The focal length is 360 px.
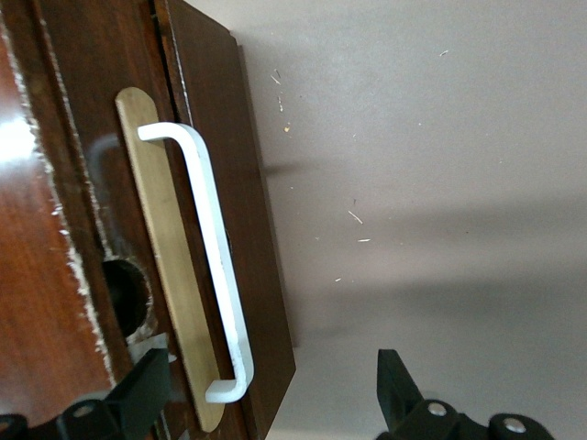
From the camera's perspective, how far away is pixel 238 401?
25.8 cm

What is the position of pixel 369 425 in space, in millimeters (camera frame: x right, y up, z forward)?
(77, -214, 373)

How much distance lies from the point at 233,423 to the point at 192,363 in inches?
2.89

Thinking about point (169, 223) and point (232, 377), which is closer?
point (169, 223)

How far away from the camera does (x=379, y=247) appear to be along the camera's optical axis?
326 millimetres

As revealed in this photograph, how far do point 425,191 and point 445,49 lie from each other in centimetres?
11.2

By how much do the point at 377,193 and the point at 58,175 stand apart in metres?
0.240

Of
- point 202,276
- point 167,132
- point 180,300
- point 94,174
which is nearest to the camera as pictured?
point 94,174

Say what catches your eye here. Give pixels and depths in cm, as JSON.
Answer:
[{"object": "white U-shaped bar handle", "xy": [215, 261], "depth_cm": 19.2}]

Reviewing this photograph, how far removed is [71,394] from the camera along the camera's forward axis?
0.555 feet

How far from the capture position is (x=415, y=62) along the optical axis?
282mm

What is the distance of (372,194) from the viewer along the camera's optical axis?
31.6cm

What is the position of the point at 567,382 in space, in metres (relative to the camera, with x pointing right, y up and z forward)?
(0.238, -0.140, 0.310)

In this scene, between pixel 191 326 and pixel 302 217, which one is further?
pixel 302 217

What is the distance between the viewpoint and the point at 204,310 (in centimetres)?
22.3

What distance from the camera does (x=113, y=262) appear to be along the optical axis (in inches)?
6.65

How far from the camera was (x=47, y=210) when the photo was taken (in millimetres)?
146

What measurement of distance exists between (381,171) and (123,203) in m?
0.212
